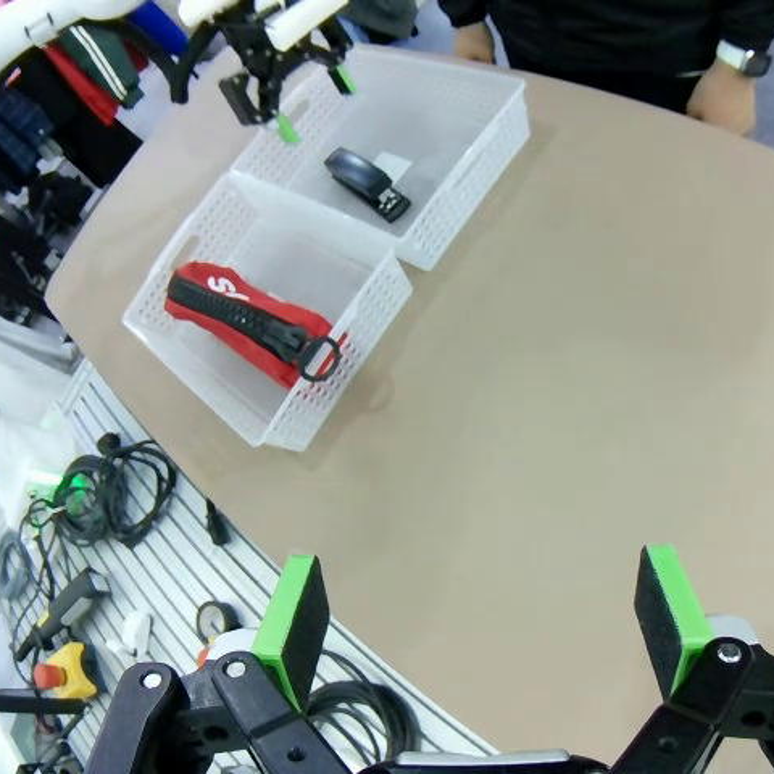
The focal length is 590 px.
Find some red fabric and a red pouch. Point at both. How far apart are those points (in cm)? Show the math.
Red fabric: pixel (97, 100), depth ≈ 141.0 cm
Red pouch: pixel (270, 331), depth ≈ 47.9 cm
Difference across the image ≈ 134.4 cm
Depth difference = 141.0 - 47.9 = 93.1 cm
Straight-line distance = √(difference across the image² + depth difference²) = √(134.4² + 93.1²) = 163.5 cm
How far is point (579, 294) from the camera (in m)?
0.508
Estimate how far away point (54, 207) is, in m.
2.599
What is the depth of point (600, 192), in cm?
53.6
